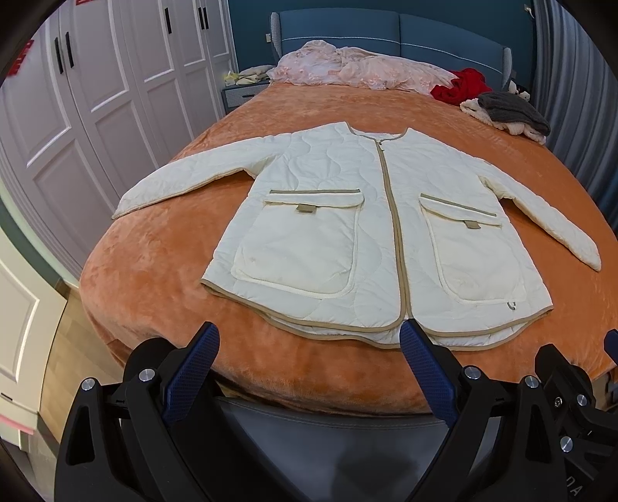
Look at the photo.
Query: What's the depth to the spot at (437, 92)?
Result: ~99.2 cm
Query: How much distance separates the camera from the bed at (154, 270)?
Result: ~32.7 cm
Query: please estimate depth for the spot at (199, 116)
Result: ~139.4 cm
